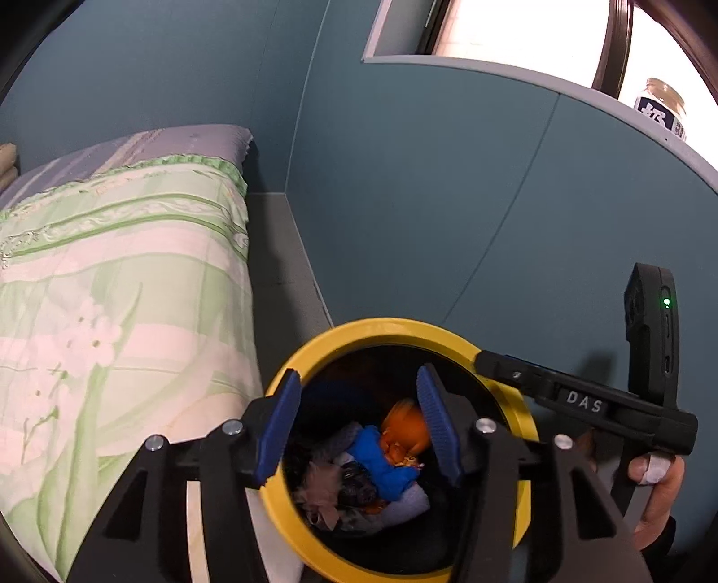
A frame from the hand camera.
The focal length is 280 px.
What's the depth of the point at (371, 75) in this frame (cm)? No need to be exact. about 57 cm
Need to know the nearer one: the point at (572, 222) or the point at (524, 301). the point at (572, 222)
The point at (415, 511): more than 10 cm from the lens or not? yes
